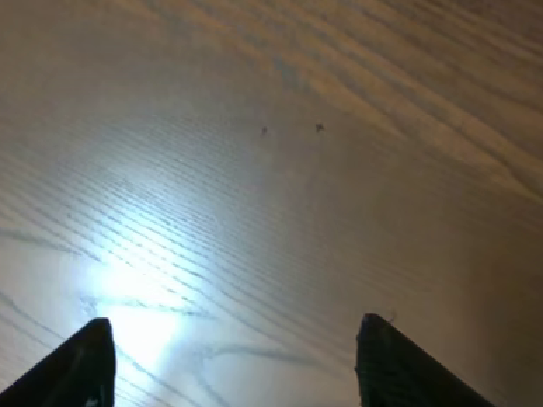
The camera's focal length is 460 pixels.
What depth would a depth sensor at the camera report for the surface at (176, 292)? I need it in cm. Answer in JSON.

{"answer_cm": 34.6}

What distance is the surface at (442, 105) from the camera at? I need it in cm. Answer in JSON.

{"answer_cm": 31.2}

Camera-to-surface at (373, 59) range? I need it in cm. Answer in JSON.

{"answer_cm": 30.5}

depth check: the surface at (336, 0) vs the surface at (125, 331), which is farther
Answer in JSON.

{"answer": "surface at (125, 331)"}

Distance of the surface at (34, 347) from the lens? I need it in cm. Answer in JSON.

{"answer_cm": 35.9}

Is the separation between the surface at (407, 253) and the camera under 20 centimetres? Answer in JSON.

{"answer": false}

